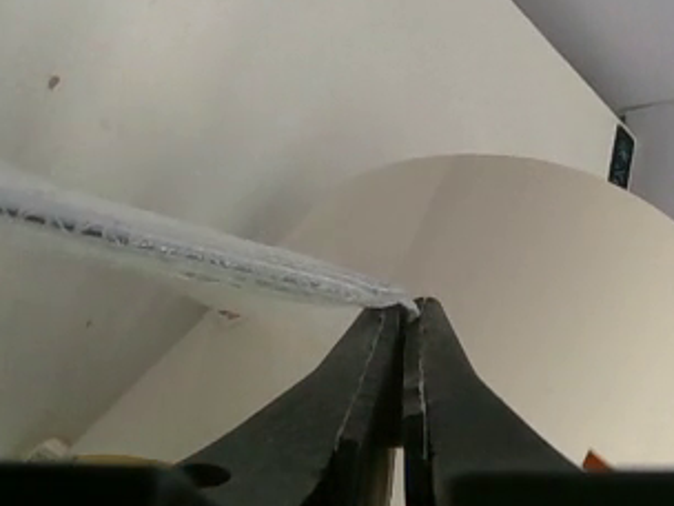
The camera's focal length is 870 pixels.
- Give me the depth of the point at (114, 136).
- About 40.4 cm
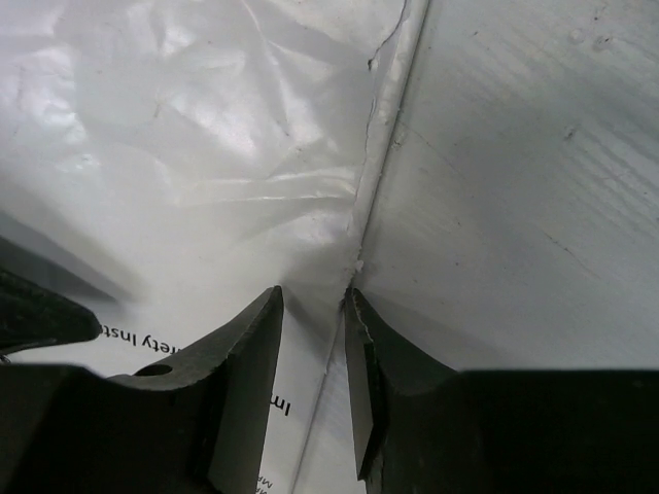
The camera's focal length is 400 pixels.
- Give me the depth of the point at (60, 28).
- About 16.8 cm
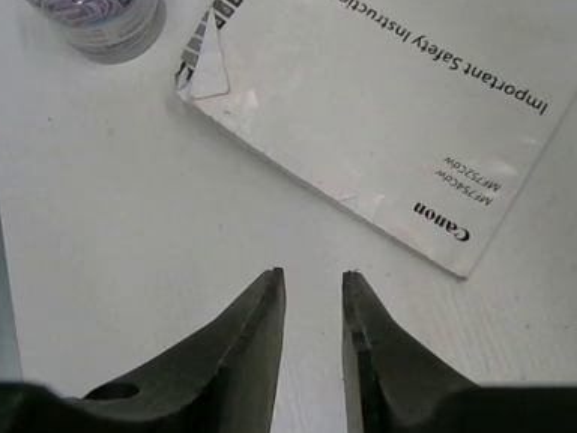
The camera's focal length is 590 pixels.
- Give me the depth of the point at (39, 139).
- About 33.7 cm
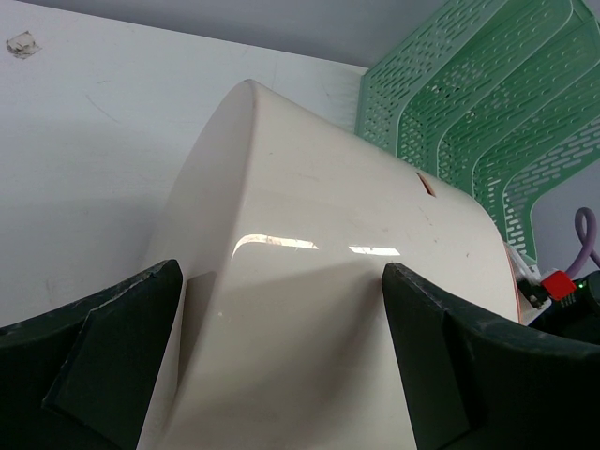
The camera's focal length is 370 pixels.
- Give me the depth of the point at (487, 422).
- About 7.1 cm
